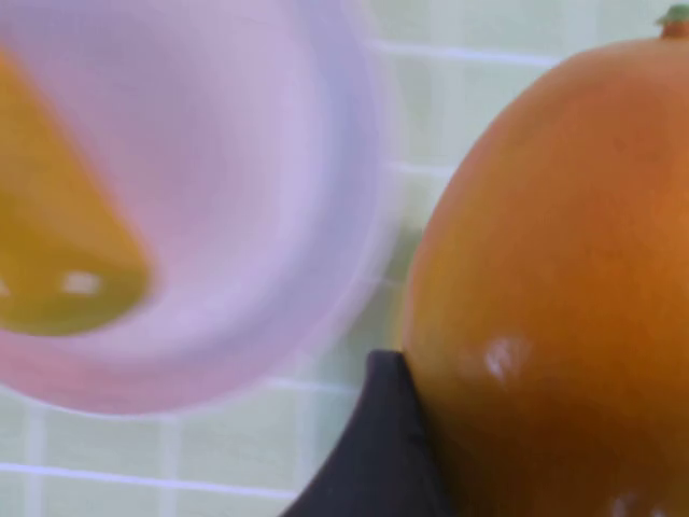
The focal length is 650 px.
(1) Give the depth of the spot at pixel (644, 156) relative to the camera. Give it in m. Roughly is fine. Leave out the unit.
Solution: 0.08
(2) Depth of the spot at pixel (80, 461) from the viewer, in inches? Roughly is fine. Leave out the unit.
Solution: 9
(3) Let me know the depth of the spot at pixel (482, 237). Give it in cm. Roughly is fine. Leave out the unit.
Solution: 9
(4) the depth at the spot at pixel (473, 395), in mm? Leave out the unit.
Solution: 88
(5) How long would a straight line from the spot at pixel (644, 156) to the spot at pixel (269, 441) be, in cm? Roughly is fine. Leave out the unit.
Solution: 19
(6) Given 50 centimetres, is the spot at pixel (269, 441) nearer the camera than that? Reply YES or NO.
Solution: YES
